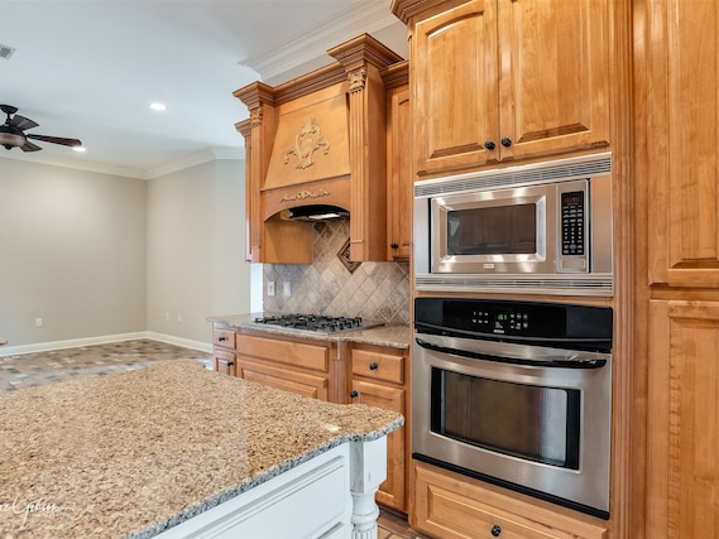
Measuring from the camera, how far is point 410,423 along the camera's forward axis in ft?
6.59

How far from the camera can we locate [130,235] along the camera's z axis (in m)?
7.20

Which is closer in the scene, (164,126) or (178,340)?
(164,126)

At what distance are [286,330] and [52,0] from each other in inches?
104

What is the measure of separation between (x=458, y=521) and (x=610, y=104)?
1.78 metres

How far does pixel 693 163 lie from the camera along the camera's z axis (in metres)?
1.35

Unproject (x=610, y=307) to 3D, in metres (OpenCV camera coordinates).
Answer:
(0.88, 0.13, 1.48)

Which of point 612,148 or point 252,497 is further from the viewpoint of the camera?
point 612,148

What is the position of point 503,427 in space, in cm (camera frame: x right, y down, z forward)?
(58, 64, 170)

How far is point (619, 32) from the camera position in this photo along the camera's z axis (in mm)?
1463

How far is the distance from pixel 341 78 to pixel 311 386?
6.27 ft

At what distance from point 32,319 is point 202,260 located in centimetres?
265

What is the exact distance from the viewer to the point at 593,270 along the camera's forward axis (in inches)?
58.9

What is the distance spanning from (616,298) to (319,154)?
191 centimetres

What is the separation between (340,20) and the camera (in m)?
2.93

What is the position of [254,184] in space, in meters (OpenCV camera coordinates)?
(-0.78, -0.63, 3.08)

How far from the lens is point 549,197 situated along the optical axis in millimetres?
1588

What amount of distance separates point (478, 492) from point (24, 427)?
163cm

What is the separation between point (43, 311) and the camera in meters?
6.24

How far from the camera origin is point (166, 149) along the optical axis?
6.08 m

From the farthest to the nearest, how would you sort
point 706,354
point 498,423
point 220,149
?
point 220,149 → point 498,423 → point 706,354

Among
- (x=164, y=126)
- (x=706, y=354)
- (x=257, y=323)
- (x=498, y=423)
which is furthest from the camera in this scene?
(x=164, y=126)

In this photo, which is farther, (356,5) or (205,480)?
(356,5)
